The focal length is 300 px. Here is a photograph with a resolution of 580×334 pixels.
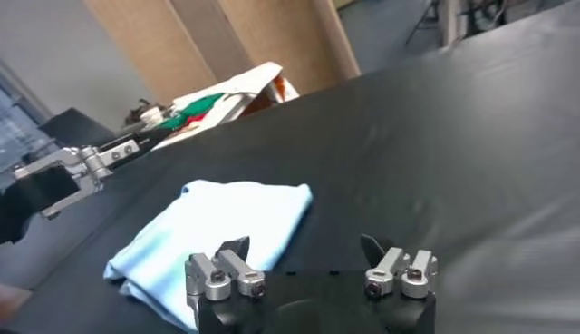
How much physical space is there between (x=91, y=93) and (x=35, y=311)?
346.6cm

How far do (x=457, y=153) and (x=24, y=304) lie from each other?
2.464 ft

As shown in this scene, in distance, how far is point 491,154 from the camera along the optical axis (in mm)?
286

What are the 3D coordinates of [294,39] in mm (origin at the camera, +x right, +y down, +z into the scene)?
(20, -873, 1956)

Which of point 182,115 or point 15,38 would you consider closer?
point 182,115

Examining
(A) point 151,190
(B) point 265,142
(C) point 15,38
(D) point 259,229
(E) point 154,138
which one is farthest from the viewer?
(C) point 15,38

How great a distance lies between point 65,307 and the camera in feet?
1.513

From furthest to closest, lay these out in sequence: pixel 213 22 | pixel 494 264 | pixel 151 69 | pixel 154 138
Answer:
pixel 151 69 > pixel 213 22 > pixel 154 138 > pixel 494 264

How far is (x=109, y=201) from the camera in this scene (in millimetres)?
792

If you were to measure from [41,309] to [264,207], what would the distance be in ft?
1.467

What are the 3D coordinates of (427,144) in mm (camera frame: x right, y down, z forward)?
(157, -32, 345)

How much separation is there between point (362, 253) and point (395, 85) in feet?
1.114

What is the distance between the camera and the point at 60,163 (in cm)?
21.4

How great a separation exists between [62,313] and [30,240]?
56.7 centimetres

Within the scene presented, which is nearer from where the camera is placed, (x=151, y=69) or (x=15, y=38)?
(x=151, y=69)

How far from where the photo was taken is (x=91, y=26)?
3.065 m

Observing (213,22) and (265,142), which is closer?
(265,142)

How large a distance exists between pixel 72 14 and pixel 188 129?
3.136m

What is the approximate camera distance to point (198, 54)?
7.560 feet

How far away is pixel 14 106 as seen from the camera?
309.5cm

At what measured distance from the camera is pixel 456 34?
2.142 m

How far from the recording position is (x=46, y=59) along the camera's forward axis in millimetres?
3064

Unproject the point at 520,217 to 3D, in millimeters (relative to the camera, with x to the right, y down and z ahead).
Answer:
(174, 34, 224)
